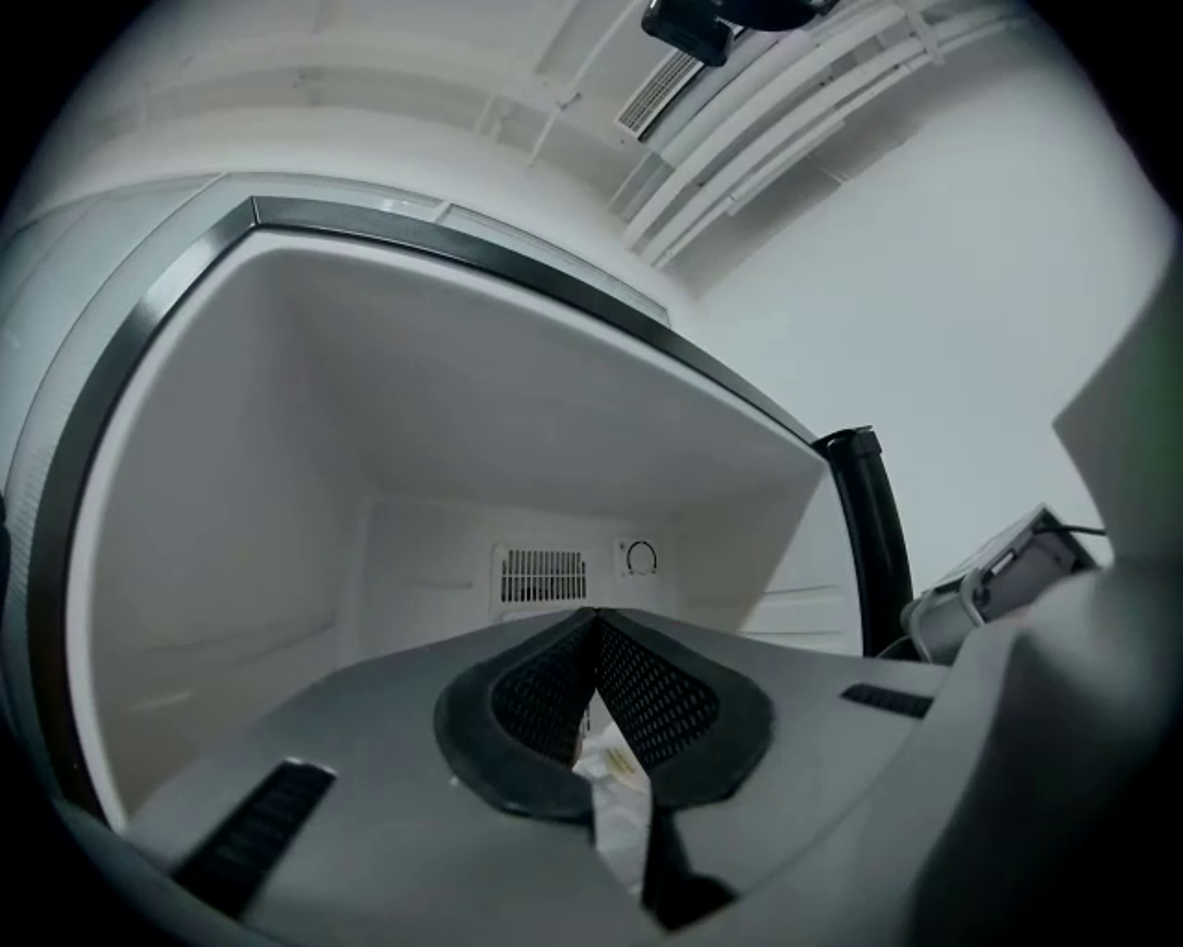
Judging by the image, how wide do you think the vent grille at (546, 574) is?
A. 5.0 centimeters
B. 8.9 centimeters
A
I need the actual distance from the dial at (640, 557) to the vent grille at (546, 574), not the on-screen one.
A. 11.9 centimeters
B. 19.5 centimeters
A
